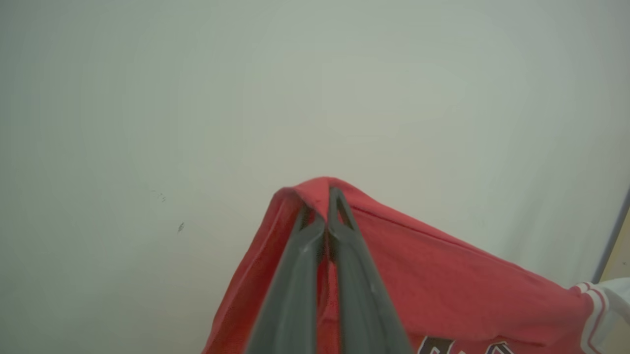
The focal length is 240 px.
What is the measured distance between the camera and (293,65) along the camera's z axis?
232mm

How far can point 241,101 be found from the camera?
226mm

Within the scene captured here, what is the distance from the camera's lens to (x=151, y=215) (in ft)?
0.704

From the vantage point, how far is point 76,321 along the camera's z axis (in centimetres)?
19.6

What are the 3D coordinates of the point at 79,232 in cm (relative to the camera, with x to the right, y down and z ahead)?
(-20.0, 3.9, 19.0)

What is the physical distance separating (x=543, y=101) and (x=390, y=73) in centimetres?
41.0

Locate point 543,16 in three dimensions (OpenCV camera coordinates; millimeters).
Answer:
(438, -328, 426)

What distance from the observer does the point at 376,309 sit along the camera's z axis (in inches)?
2.29

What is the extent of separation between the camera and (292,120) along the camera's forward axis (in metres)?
0.238

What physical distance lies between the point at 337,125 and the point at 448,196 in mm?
215

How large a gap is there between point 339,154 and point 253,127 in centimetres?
9.1

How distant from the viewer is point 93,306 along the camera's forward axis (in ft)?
0.660

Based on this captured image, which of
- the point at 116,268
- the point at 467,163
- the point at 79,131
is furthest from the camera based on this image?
the point at 467,163

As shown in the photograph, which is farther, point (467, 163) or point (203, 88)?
point (467, 163)

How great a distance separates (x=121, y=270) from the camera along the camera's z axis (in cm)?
20.8

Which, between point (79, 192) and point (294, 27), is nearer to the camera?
point (79, 192)

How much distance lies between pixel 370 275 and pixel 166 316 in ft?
0.841

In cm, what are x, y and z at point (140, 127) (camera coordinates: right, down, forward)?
(-15.4, -5.2, 20.3)

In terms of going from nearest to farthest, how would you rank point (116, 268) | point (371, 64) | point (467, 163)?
point (116, 268) → point (371, 64) → point (467, 163)

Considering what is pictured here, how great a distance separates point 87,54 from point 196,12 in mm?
95

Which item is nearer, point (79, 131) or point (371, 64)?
point (79, 131)

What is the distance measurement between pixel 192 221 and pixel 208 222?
0.049 feet

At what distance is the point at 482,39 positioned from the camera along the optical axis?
34.2cm
